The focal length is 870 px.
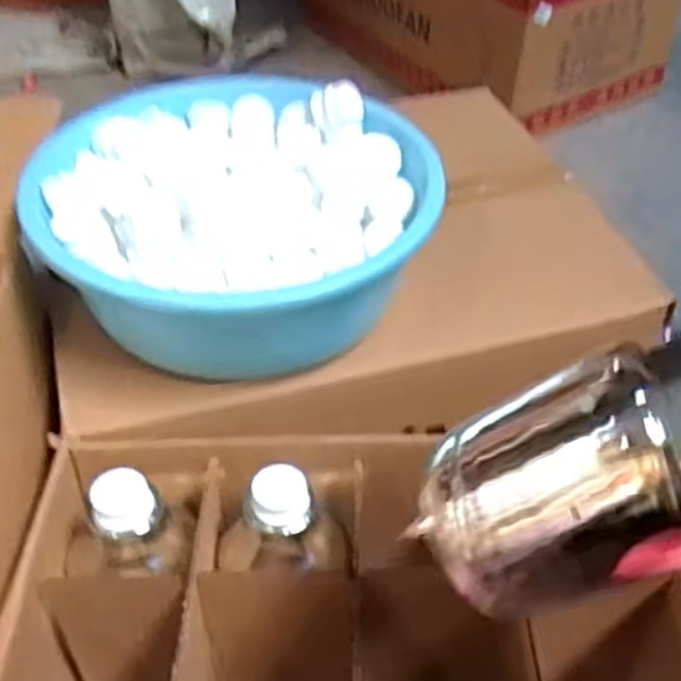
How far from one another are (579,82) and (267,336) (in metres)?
1.067

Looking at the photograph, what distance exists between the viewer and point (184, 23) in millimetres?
1711

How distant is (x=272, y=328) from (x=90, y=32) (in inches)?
57.75

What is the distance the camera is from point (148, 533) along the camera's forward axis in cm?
69.8

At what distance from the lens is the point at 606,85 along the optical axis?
1.621m

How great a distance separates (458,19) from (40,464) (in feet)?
3.769

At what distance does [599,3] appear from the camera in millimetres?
1512

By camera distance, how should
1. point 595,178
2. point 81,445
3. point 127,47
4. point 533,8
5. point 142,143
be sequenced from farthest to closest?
1. point 127,47
2. point 595,178
3. point 533,8
4. point 142,143
5. point 81,445

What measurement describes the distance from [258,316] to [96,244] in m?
0.155

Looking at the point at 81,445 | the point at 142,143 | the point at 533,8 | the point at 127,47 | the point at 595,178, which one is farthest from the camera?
the point at 127,47

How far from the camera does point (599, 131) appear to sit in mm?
1676

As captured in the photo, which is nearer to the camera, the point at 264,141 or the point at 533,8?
the point at 264,141

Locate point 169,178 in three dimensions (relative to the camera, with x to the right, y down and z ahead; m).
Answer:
(-0.156, -0.149, 0.819)

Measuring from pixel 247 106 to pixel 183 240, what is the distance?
0.719ft

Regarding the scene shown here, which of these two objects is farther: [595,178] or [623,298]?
[595,178]

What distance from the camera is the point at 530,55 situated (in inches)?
57.96

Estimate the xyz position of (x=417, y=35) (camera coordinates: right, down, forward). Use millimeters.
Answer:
(148, -585, 1663)

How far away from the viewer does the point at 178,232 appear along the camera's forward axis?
78.8 cm

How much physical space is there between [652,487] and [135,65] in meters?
1.616

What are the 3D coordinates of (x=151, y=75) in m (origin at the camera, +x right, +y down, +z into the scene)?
(-0.378, -0.532, 1.783)

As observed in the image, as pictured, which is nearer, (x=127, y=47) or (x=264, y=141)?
(x=264, y=141)

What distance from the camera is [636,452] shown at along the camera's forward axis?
16.15 inches

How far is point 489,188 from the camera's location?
1.010 metres
